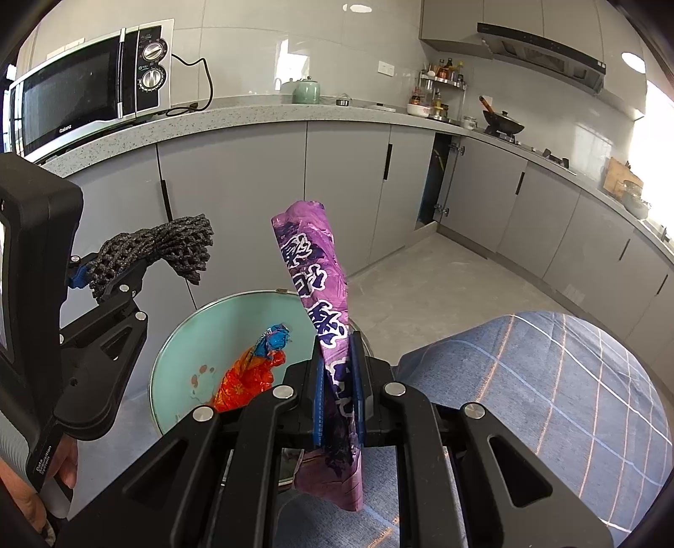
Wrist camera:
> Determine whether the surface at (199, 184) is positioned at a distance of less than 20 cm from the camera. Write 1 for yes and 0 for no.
0
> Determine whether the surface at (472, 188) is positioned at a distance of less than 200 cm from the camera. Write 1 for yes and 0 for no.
1
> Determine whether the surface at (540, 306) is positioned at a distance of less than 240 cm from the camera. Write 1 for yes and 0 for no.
1
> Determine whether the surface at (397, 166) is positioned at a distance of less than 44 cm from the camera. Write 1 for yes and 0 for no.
0
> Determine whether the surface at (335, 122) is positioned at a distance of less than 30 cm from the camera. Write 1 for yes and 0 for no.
0
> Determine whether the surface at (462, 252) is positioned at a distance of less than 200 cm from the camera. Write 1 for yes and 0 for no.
1
